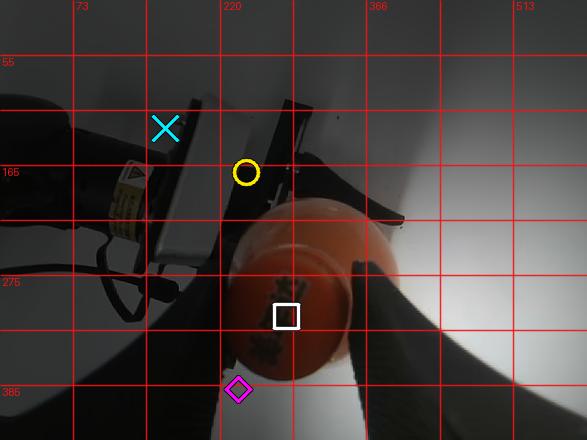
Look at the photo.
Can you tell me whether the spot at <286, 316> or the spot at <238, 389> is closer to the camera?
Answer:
spot at <286, 316>
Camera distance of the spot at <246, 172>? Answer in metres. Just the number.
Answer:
0.252
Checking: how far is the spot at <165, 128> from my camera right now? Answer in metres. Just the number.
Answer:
0.363
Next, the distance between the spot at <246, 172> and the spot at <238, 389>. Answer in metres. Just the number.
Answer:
0.190
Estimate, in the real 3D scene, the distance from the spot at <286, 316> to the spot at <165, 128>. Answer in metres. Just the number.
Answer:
0.291
